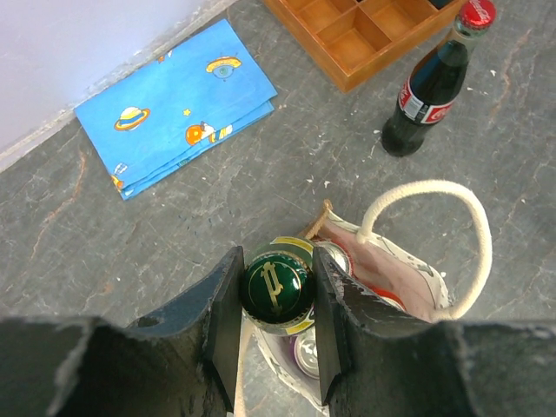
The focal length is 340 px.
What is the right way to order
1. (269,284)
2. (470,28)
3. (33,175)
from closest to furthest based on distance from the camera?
(269,284), (470,28), (33,175)

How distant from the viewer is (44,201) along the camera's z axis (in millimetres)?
520

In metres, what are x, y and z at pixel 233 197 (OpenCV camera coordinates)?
(-0.074, -0.015, 0.503)

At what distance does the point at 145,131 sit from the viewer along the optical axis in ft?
1.725

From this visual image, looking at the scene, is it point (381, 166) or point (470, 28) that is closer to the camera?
point (470, 28)

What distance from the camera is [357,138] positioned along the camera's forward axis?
0.511 m

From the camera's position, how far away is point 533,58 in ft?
1.712

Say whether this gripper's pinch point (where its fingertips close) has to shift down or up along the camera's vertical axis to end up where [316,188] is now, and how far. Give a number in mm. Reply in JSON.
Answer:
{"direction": "up", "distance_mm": 47}

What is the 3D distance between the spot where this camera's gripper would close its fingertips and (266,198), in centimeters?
35.3

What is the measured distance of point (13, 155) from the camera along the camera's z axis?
0.535 meters

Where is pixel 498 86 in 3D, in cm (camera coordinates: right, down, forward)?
(33.0, -18.7, 51.6)

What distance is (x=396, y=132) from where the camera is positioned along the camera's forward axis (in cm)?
44.8

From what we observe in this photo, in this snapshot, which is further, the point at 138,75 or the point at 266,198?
the point at 138,75

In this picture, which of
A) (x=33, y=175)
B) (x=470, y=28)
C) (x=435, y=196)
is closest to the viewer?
(x=470, y=28)

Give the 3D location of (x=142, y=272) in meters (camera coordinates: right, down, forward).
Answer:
(-0.202, 0.093, 0.486)

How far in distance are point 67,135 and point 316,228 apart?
458mm

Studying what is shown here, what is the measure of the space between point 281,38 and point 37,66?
1.180 feet

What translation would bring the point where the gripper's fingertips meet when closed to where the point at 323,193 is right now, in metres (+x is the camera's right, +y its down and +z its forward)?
(0.061, -0.040, 0.347)

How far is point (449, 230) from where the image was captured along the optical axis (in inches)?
18.56

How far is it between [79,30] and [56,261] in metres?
0.330

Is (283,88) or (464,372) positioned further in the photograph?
(283,88)

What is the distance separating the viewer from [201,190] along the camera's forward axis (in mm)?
508

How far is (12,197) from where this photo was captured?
525mm

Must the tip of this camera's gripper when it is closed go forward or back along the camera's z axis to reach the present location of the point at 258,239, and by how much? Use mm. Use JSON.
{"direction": "forward", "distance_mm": 338}

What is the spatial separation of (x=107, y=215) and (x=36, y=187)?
130mm

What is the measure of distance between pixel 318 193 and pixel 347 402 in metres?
0.461

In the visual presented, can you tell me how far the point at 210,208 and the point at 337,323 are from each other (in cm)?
44.8
